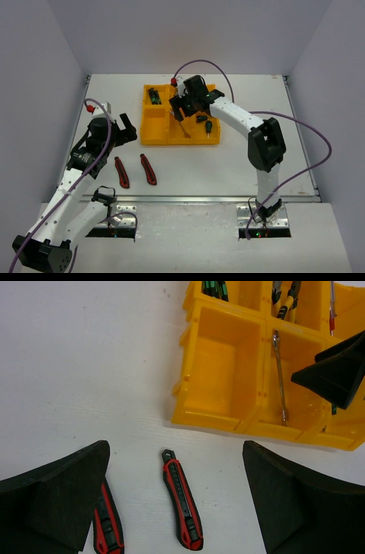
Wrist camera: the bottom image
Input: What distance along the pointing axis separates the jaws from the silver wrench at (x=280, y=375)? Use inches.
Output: I'd say 9.7 in.
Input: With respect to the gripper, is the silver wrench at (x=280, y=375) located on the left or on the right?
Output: Right, judging by the image.
